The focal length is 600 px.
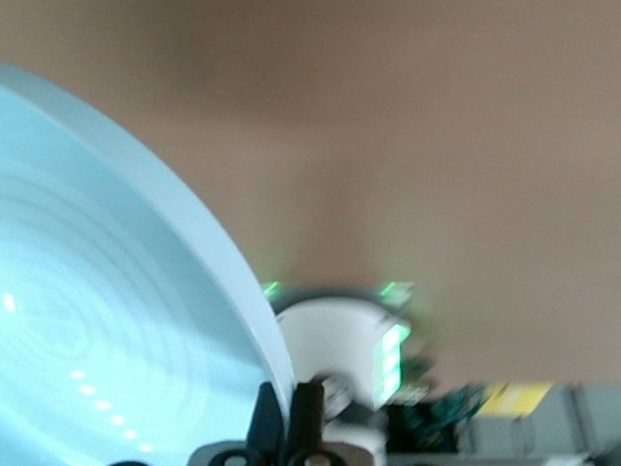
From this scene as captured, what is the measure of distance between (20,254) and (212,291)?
6.7cm

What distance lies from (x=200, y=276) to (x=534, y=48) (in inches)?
13.43

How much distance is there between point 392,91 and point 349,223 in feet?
0.55

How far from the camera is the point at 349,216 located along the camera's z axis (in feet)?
1.84

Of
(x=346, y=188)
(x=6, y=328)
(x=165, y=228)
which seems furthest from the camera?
(x=346, y=188)

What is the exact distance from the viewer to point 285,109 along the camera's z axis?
45.7cm

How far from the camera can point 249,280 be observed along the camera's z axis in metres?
0.15

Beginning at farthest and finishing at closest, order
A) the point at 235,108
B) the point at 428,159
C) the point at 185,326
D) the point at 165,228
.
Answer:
the point at 428,159 > the point at 235,108 > the point at 185,326 > the point at 165,228

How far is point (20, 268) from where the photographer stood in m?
0.19

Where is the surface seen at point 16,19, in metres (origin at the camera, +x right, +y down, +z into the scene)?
(-0.197, -0.143, 0.397)

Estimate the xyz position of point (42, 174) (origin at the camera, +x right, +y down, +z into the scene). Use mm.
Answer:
(-70, -15, 157)

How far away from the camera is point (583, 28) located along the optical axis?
0.39 metres

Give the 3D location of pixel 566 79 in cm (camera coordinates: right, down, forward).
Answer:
(18.9, -11.4, 42.6)

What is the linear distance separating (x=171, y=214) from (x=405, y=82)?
33.2cm

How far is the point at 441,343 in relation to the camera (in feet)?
2.55

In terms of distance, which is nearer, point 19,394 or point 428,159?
point 19,394

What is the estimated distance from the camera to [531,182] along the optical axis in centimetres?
51.9

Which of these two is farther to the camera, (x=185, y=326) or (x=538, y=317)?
(x=538, y=317)

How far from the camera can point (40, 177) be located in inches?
6.23

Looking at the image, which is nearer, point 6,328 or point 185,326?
point 185,326

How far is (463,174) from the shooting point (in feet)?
1.68

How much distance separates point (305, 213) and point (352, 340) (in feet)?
0.58

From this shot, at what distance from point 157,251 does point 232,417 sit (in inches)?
2.34
